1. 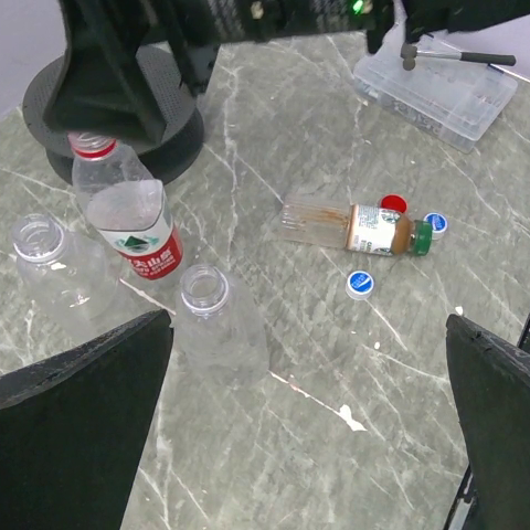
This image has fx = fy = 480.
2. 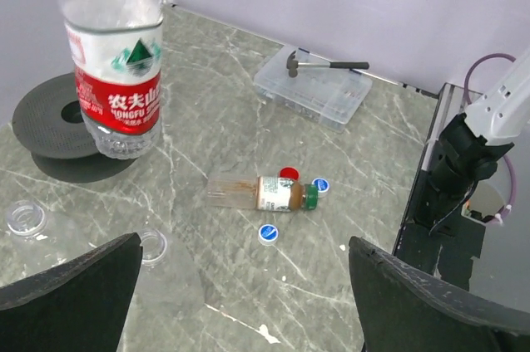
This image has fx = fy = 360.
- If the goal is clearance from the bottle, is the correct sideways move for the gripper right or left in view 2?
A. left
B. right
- B.
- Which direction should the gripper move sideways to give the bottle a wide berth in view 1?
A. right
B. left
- B.
